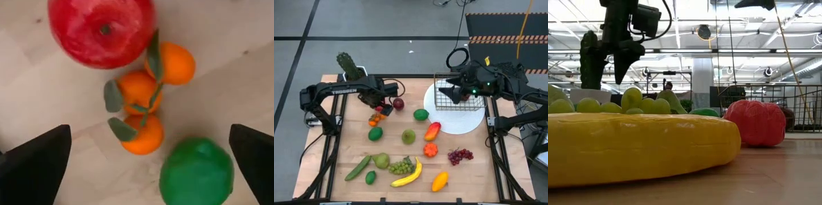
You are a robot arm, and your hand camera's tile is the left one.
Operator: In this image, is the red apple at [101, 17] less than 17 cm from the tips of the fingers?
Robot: Yes.
